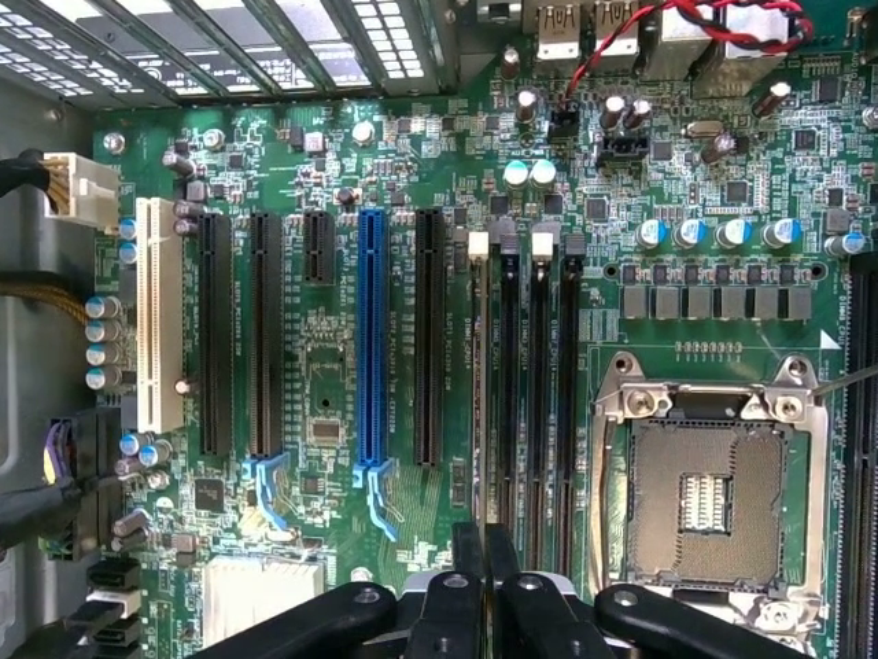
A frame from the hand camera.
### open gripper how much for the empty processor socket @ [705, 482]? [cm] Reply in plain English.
roughly 4.8cm

